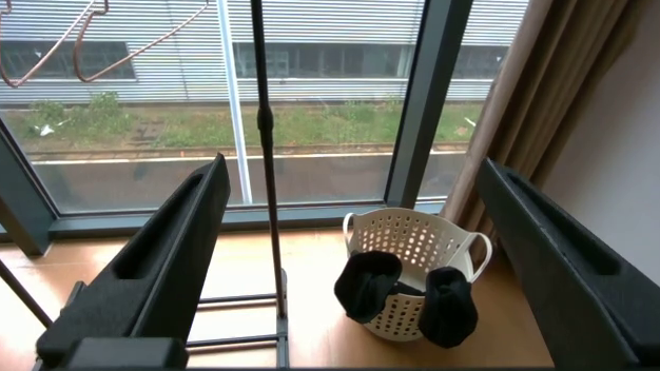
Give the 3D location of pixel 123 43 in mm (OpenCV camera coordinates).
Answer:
(-646, -445, 1058)

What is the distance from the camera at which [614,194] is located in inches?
36.73

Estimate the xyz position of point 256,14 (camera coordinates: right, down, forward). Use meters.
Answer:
(-0.124, -0.292, 0.578)

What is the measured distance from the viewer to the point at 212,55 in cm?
112.4

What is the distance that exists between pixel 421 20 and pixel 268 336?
1.18 meters

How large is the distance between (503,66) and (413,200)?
671mm

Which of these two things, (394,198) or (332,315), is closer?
(332,315)

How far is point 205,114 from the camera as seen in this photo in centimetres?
125.4

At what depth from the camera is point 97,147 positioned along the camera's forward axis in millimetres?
1262

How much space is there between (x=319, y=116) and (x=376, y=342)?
2.786ft

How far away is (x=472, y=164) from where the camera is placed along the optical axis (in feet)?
3.98

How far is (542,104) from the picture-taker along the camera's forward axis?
42.75 inches

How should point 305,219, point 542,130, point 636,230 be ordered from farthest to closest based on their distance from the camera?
1. point 305,219
2. point 542,130
3. point 636,230

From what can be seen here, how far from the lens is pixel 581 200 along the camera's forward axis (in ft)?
3.39

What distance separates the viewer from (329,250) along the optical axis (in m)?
1.43

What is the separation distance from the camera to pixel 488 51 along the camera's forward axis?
121.2cm

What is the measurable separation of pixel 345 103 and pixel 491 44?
0.56 meters

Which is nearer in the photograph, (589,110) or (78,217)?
(589,110)

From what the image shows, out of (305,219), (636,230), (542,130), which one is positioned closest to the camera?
(636,230)

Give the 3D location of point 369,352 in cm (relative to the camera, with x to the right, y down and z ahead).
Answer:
(13.3, 55.5, 112.7)

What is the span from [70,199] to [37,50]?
0.62m

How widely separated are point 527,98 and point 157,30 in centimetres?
117.0

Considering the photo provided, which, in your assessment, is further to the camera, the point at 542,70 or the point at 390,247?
the point at 390,247
